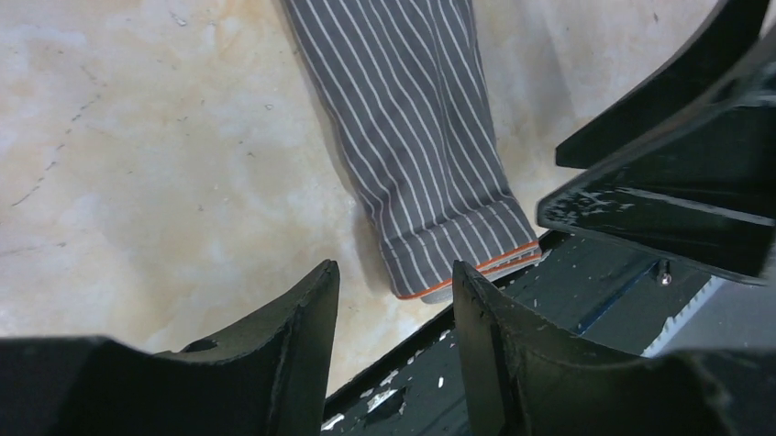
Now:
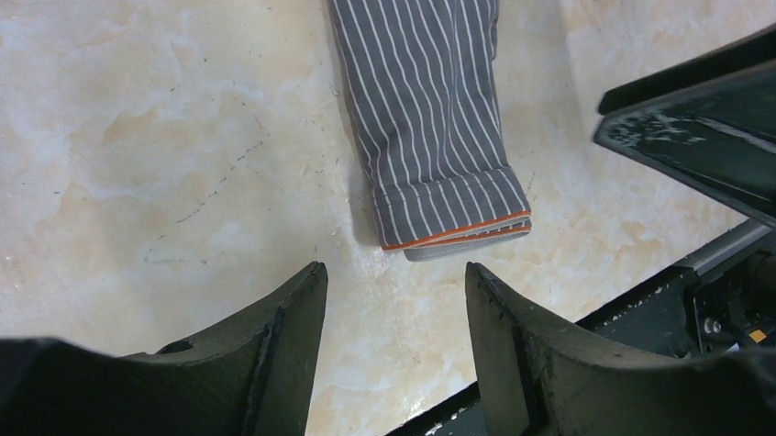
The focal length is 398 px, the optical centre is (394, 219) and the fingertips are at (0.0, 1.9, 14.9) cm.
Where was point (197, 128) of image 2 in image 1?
[6, 90]
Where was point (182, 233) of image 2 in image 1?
[25, 217]
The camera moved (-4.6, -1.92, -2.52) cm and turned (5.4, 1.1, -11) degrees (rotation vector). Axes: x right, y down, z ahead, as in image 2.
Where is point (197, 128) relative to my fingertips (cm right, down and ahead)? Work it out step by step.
Same point in image 1: (6, 90)
Lens distortion: small
With the camera's turn undone = (6, 90) rotated by (-5.4, -1.1, 11) degrees = (32, 58)
Disparity in x = 32 − 197 = -165 px
Pixels from centre = 32 − 394 = -362 px
Depth = (focal length × move right − pixels from centre × move ahead) / disparity = (398 × (-4.6) − (-362) × (-2.52)) / (-165) = (-1830.8 − 912.24) / (-165) = -2743.04 / (-165) = 16.6 cm
Right of the camera = (x − centre x) × depth / focal length = (197 − 394) × 16.6 / 398 = -8.2 cm
Down from the camera = (y − centre y) × depth / focal length = (128 − 219) × 16.6 / 398 = -3.8 cm
From the fingertips = (right, down, depth) − fingertips = (-8.2, -3.8, 16.6) − (0.0, 1.9, 14.9) = (-8.2, -5.7, 1.7) cm
Between the fingers? no
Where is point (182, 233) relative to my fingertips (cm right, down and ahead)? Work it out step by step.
Same point in image 1: (25, 217)
Lens distortion: small
With the camera's turn undone = (25, 217) rotated by (-5.4, -1.1, 11) degrees = (16, 182)
Disparity in x = 16 − 182 = -166 px
Pixels from centre = 16 − 394 = -378 px
Depth = (focal length × move right − pixels from centre × move ahead) / disparity = (398 × (-4.6) − (-378) × (-2.52)) / (-166) = (-1830.8 − 952.56) / (-166) = -2783.36 / (-166) = 16.8 cm
Right of the camera = (x − centre x) × depth / focal length = (182 − 394) × 16.8 / 398 = -8.9 cm
Down from the camera = (y − centre y) × depth / focal length = (233 − 219) × 16.8 / 398 = 0.6 cm
From the fingertips = (right, down, depth) − fingertips = (-8.9, 0.6, 16.8) − (0.0, 1.9, 14.9) = (-8.9, -1.3, 1.9) cm
Between the fingers? no
